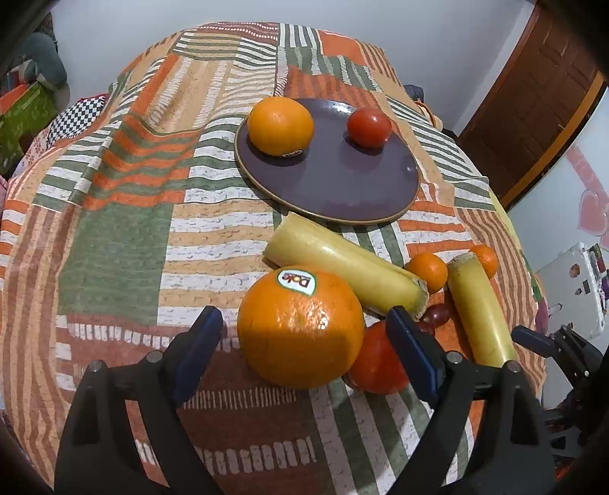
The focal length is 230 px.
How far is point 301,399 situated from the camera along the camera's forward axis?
115mm

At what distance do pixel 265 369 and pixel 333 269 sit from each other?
7.0 cm

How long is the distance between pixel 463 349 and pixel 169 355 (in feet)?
0.66

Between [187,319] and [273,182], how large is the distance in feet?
0.40

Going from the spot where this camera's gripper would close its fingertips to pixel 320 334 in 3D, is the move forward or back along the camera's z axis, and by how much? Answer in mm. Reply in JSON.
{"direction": "back", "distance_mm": 34}

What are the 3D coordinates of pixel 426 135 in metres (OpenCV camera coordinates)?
(0.204, -0.186, 0.324)

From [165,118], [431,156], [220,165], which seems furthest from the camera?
[431,156]

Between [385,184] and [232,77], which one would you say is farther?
[232,77]

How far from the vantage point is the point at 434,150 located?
300mm

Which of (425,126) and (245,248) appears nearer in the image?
(245,248)

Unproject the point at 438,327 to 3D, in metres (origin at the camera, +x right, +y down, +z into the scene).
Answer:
(0.104, 0.064, 0.154)

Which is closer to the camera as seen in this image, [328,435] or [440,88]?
[328,435]

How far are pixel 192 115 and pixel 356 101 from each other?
9.94 inches

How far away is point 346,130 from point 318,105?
0.168ft

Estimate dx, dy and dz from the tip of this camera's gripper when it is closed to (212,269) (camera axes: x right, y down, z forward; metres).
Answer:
(-0.063, -0.019, 0.019)

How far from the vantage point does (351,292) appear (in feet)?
0.38

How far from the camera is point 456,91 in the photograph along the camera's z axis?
1.32 meters

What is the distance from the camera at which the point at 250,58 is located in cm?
31.0

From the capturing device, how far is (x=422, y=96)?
3.651 ft

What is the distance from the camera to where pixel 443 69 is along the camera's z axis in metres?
1.13

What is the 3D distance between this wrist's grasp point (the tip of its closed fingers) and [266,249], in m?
0.04

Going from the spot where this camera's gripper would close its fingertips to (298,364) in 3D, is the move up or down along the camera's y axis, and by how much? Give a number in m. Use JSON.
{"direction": "down", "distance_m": 0.017}

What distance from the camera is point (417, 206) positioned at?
0.21m

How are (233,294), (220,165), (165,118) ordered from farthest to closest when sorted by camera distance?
(165,118), (220,165), (233,294)

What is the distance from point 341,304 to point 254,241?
8.6cm

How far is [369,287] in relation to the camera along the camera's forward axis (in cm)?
13.9

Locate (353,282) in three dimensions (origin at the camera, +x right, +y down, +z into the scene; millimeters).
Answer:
(30, 22, 140)
